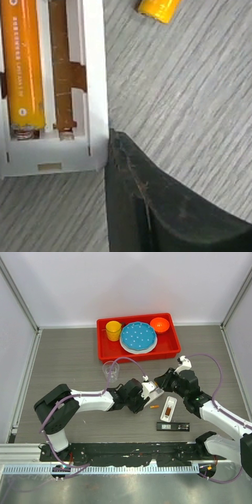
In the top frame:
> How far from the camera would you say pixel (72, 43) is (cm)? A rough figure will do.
Approximately 13 cm
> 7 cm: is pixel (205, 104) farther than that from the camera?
Yes
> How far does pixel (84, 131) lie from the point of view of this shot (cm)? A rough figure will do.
Approximately 14 cm
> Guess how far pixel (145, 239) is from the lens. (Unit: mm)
Approximately 79 mm
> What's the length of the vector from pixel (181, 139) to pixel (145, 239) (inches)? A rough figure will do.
Approximately 3 in
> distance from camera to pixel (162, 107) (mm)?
Approximately 158 mm
